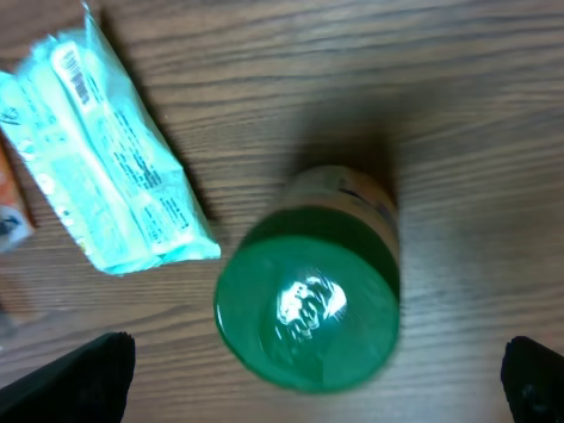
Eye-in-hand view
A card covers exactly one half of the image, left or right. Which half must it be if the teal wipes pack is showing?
right
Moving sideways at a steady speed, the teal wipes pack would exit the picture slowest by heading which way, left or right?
right
